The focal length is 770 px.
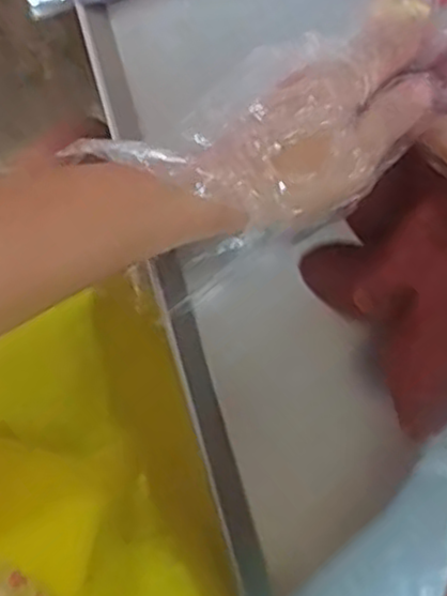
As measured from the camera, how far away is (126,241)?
0.340m

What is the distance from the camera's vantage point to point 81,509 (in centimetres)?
41.6

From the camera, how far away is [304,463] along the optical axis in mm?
480

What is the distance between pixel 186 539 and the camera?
0.495 metres

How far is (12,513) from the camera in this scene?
0.398 m

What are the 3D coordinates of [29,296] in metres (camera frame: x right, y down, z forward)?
(-0.083, -0.001, 0.328)

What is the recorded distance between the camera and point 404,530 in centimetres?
41.8

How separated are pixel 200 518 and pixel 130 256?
23.3 cm

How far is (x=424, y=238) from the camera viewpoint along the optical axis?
0.383 m

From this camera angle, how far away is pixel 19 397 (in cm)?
47.9

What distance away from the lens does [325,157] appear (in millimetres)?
352

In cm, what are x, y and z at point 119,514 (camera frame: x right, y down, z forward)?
(-6.2, 12.4, 47.0)

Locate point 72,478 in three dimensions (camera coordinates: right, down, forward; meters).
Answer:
(-0.081, 0.094, 0.423)
